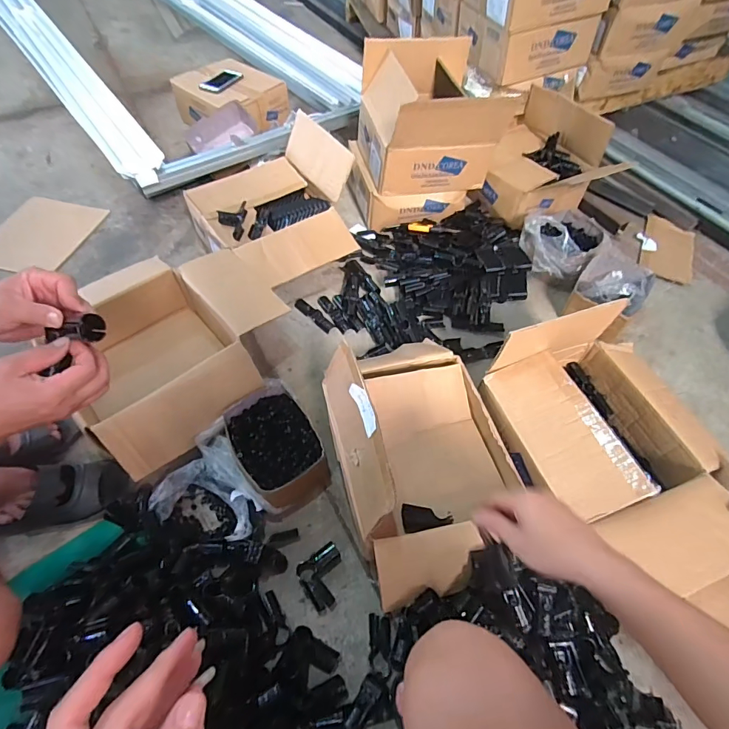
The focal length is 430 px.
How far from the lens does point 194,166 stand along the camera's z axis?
1.20m

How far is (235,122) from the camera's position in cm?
135.6

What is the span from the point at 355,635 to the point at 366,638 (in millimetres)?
19

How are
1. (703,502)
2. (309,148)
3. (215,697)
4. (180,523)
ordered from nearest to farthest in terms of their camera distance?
(215,697) → (703,502) → (180,523) → (309,148)

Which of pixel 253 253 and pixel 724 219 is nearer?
pixel 253 253

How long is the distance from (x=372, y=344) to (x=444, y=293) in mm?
233

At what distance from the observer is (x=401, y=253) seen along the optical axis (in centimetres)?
119.1

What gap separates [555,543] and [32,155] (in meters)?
1.86

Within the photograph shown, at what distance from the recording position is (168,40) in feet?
6.54

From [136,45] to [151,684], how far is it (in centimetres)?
252.6

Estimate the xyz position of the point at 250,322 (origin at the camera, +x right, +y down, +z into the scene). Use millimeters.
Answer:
(-240, -88, 908)

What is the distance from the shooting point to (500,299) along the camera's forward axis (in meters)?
1.11

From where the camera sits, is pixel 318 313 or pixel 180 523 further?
pixel 318 313

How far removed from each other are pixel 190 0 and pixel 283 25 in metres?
0.65

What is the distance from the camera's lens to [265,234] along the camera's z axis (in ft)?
3.60

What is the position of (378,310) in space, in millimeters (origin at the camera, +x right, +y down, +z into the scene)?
(36, -136, 1080)

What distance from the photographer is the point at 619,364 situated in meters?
0.88

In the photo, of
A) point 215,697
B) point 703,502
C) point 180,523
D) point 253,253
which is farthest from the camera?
point 253,253

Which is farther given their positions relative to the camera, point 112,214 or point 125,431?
point 112,214

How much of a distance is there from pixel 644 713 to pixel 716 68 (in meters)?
2.04

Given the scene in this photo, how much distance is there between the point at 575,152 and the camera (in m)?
1.29

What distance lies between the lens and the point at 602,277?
113.1 centimetres

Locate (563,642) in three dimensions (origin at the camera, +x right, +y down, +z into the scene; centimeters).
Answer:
(29.8, 41.7, 64.7)
